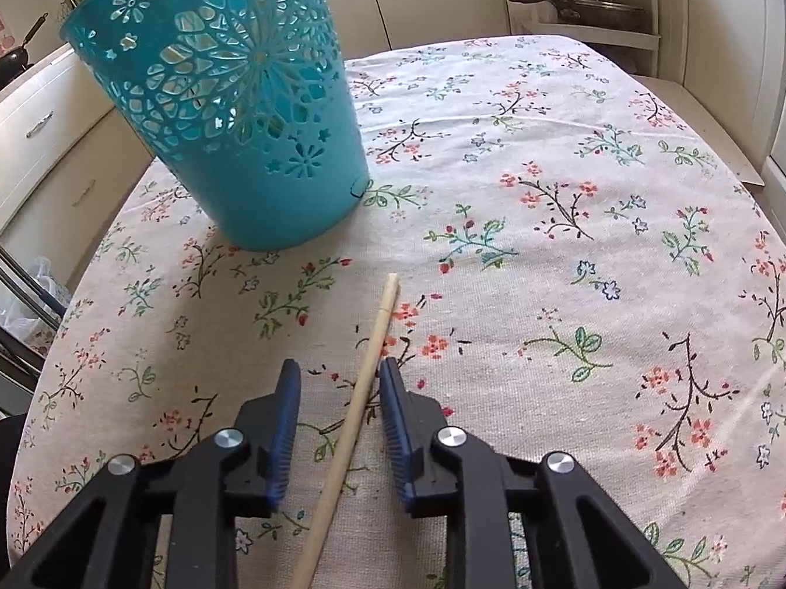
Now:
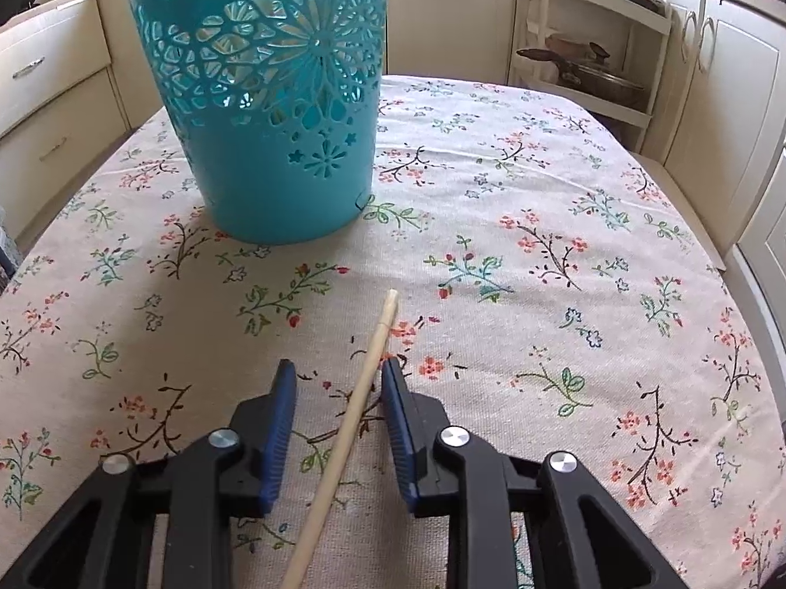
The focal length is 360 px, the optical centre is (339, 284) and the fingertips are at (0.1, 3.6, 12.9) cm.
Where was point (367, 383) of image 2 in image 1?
[371, 370]
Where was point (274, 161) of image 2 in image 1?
[254, 174]
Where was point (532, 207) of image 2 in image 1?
[533, 158]
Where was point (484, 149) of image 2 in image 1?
[480, 108]
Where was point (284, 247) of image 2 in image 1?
[291, 250]
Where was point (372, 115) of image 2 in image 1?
[350, 104]
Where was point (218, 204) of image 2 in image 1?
[223, 223]
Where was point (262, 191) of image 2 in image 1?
[254, 204]
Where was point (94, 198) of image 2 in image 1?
[121, 236]
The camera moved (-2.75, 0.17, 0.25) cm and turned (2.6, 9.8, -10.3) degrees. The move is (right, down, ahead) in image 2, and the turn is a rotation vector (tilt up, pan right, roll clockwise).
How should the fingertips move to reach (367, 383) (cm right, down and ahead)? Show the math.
In image 1: (371, 370)
Lens distortion: small
Without the rotation = (371, 370) rotated by (-2.6, -9.8, 10.3) degrees = (292, 387)
Shift in x = 292 - 367 = -75 px
Pixels from centre = 292 - 339 = -47 px
Depth = (focal length · move right - pixels from centre · move ahead) / shift = (360 · (-2.75) - (-47) · 0.25) / (-75) = (-990 - (-11.75)) / (-75) = -978.25 / (-75) = 13.0 cm
Right of the camera = (x - centre x) · depth / focal length = (367 - 339) · 13.0 / 360 = 1.0 cm
Down from the camera = (y - centre y) · depth / focal length = (383 - 284) · 13.0 / 360 = 3.6 cm
Offset = (right, down, depth) - fingertips = (1.0, 3.6, 13.0) - (0.1, 3.6, 12.9) = (0.9, 0.0, 0.1) cm
Is that point where the fingertips would close? yes
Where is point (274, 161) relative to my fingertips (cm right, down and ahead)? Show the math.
In image 1: (254, 174)
Lens distortion: small
Without the rotation = (254, 174) rotated by (-2.6, -9.8, 10.3) degrees = (209, 167)
Shift in x = 209 - 274 = -65 px
Pixels from centre = 209 - 339 = -130 px
Depth = (focal length · move right - pixels from centre · move ahead) / shift = (360 · (-2.75) - (-130) · 0.25) / (-65) = (-990 - (-32.5)) / (-65) = -957.5 / (-65) = 14.7 cm
Right of the camera ≈ -2.8 cm
Down from the camera ≈ -5.3 cm
Offset = (right, down, depth) - fingertips = (-2.8, -5.3, 14.7) - (0.1, 3.6, 12.9) = (-2.9, -8.9, 1.8) cm
Is that point where the fingertips would close? no
